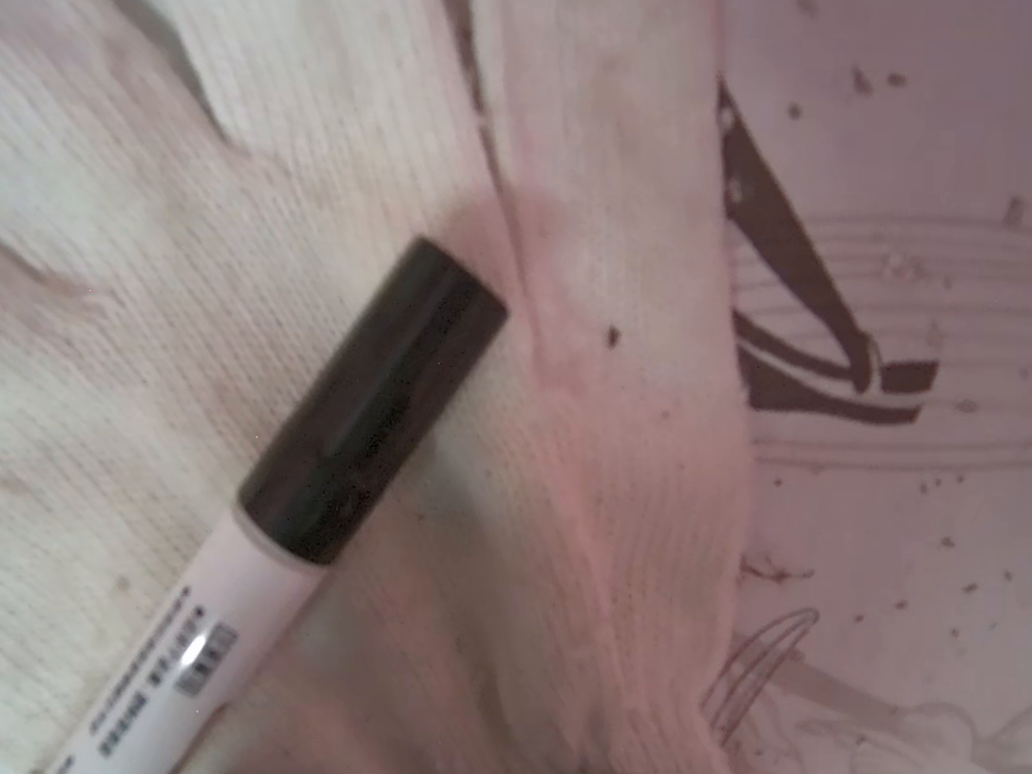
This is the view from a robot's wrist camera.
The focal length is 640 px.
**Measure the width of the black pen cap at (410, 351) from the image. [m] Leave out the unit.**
0.013

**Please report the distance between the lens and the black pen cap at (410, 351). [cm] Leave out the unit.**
6.9

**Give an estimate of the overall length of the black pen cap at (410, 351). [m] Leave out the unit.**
0.035

